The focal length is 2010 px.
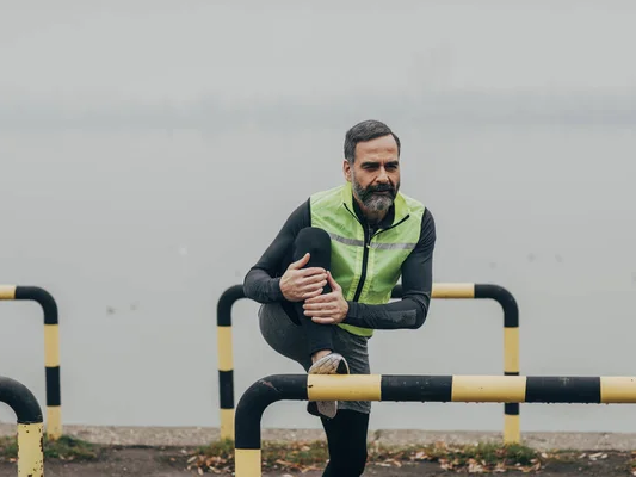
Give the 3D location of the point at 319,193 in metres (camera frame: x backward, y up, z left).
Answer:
(-8.12, 0.18, 0.00)

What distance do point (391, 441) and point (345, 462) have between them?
4.10m

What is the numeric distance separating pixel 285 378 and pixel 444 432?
602 cm

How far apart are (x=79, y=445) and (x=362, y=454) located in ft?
13.9

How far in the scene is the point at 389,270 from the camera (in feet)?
26.6

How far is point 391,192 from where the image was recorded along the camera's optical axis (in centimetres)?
786

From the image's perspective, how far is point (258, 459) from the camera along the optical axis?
679 centimetres

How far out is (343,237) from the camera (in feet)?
26.3

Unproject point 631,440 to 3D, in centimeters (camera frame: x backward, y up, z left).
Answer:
(-1220, -123, -191)

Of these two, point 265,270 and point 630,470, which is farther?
point 630,470

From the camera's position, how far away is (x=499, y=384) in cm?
672

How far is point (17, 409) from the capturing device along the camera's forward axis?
6904 mm

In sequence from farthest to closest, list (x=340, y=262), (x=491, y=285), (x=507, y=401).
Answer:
1. (x=491, y=285)
2. (x=340, y=262)
3. (x=507, y=401)

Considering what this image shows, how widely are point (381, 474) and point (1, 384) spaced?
4.71 meters

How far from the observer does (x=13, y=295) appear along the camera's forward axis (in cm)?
1162

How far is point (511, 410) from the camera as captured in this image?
11.6 m

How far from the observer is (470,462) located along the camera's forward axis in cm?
1147

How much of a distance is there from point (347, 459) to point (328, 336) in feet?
2.61

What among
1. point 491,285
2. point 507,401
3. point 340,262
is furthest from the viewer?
point 491,285

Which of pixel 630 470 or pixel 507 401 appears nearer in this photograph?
pixel 507 401

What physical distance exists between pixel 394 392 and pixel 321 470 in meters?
4.78

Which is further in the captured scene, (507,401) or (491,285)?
(491,285)

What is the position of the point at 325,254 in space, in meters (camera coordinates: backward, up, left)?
(-7.64, -0.06, -0.03)
